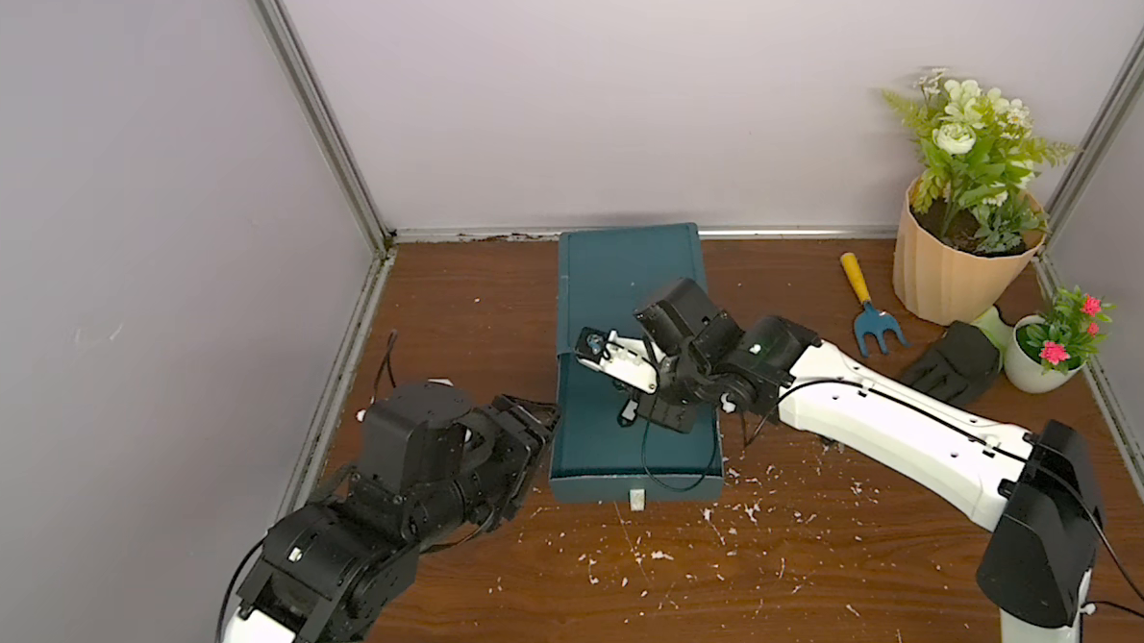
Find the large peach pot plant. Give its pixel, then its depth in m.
(972, 215), 1.031 m
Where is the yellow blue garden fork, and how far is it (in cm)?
(869, 321), 110.6 cm
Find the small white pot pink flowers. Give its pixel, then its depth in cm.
(1044, 352), 93.0 cm
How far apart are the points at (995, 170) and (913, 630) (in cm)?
58.5
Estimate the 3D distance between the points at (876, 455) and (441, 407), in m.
0.328
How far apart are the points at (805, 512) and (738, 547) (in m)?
0.100
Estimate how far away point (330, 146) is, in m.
1.086
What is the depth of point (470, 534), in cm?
55.8
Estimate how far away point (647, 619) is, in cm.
83.4
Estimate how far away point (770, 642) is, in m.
0.816
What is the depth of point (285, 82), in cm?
99.3
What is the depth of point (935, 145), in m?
0.933
